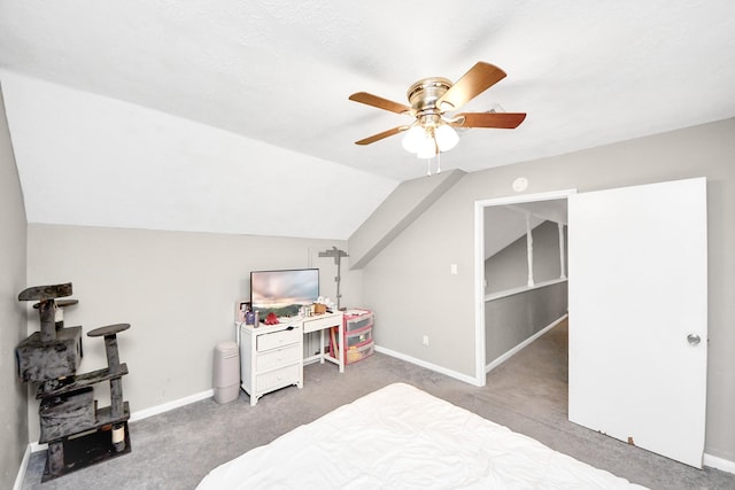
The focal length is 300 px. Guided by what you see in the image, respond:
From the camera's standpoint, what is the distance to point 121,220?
99.1 inches

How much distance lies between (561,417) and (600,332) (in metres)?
0.86

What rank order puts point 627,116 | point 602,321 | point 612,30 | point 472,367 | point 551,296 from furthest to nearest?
point 551,296 → point 472,367 → point 602,321 → point 627,116 → point 612,30

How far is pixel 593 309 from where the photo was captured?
8.15ft

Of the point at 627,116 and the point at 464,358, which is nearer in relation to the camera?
the point at 627,116

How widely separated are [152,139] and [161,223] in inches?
36.7

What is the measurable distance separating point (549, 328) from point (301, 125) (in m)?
5.47

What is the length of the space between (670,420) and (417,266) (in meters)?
2.51

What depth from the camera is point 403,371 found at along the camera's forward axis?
12.0ft

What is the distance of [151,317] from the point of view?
2.71 m

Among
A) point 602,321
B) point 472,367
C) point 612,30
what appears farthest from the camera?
point 472,367

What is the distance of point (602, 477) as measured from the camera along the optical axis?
1.20 m

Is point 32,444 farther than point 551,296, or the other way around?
point 551,296

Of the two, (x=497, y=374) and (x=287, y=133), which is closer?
(x=287, y=133)

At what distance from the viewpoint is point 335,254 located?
422 centimetres

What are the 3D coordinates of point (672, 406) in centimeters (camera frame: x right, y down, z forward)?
(218, 116, 213)

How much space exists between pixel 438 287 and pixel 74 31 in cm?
349

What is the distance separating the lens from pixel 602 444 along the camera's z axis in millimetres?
2301

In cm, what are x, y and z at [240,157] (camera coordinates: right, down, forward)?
(-105, -72, 246)

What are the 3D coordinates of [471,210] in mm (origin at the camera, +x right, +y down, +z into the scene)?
(1153, -382, 3307)

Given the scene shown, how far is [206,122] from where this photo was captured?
2.06 meters

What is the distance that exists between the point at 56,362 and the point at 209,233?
1.48 m

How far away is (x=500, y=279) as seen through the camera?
436 centimetres
